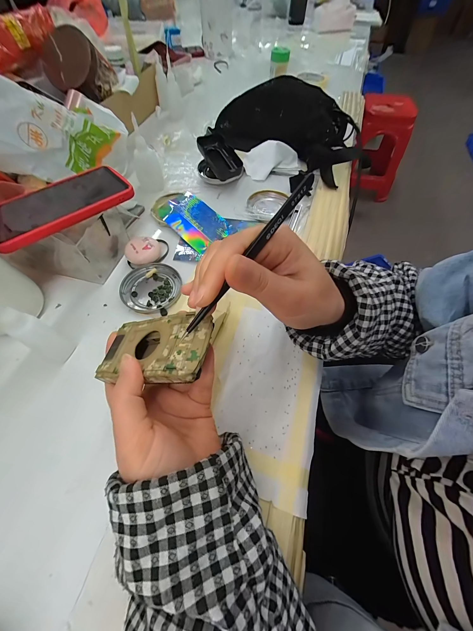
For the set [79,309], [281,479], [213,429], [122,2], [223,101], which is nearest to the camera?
[213,429]

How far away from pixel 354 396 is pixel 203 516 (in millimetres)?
376

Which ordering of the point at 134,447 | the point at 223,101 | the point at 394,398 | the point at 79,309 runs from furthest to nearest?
the point at 223,101
the point at 79,309
the point at 394,398
the point at 134,447

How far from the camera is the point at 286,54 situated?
0.610 metres

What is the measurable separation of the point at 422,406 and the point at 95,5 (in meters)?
1.097

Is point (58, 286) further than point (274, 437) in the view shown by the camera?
Yes

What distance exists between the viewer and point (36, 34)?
0.495m

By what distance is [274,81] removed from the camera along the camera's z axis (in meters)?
0.510

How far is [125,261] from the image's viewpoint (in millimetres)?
351

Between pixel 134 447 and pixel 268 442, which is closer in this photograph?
pixel 134 447

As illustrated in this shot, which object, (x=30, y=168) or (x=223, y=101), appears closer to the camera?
(x=30, y=168)

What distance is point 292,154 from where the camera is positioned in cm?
49.6

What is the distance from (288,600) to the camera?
0.505ft

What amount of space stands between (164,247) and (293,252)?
0.860 ft

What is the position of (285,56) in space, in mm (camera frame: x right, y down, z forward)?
(122, -643, 615)

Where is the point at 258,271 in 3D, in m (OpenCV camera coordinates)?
(0.013, -0.027, 0.148)

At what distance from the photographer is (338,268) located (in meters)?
0.218

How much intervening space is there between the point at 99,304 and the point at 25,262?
0.138m

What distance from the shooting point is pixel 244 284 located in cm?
14.8

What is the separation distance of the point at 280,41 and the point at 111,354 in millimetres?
1829

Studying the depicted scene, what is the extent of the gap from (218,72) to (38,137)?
788 mm

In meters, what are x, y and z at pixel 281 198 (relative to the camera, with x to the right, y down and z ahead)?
(0.080, -0.208, 0.439)

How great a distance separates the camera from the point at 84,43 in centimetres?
43.0
